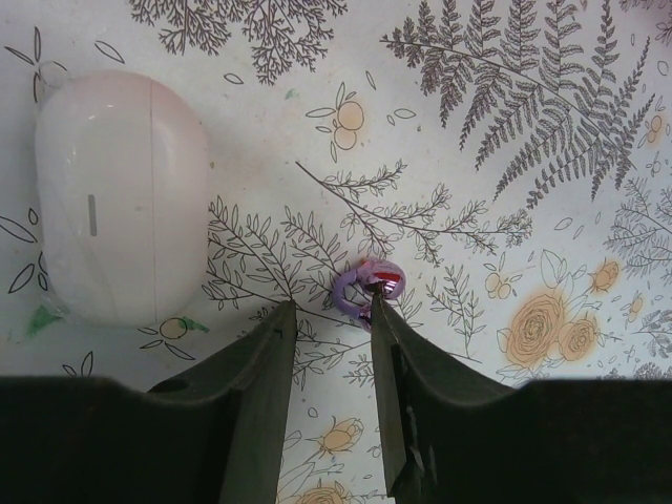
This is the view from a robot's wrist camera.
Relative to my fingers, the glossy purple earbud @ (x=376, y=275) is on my right.
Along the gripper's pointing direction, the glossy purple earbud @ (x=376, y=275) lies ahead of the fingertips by 1.4 centimetres.
